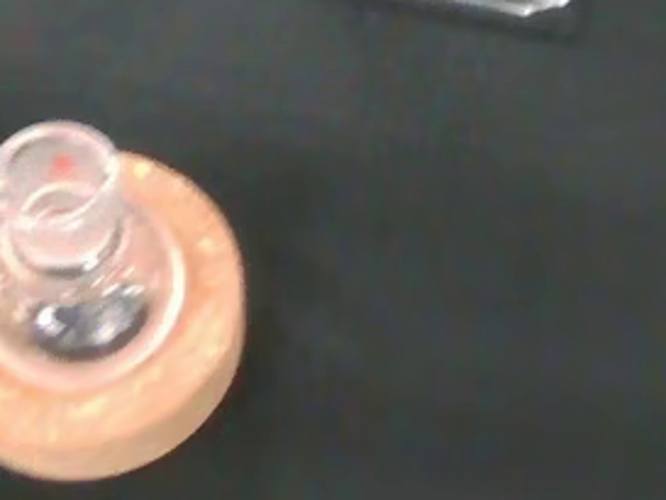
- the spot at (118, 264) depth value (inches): 14.0
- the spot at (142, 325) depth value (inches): 14.6
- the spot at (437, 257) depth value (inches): 16.4
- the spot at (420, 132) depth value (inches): 17.0
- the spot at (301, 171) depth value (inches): 16.8
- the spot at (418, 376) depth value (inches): 15.9
